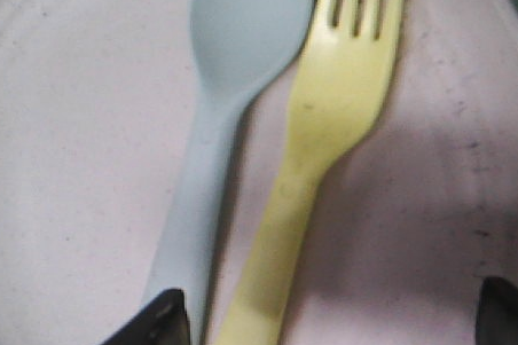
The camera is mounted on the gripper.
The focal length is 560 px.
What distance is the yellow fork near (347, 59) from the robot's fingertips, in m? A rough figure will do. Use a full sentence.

The Euclidean distance from the gripper fingertips to the yellow fork near (347, 59) is 0.06 metres.

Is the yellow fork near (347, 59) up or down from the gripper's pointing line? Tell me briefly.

It's up in the gripper's frame.

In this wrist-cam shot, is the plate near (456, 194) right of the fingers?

Yep

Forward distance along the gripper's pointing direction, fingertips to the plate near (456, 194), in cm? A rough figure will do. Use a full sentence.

Along the tool axis, the plate near (456, 194) sits beyond the tool tip by 3 centimetres.

